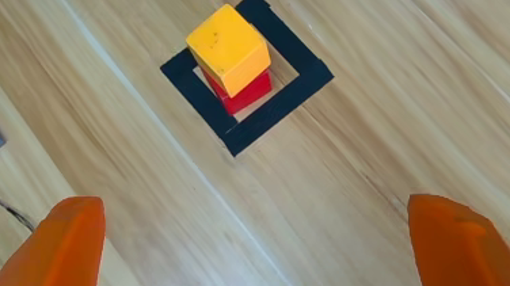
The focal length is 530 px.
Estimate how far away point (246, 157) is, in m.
0.422
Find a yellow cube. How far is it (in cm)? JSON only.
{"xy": [228, 48], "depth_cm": 35.4}
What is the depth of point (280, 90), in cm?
42.8
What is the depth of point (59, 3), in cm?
47.4
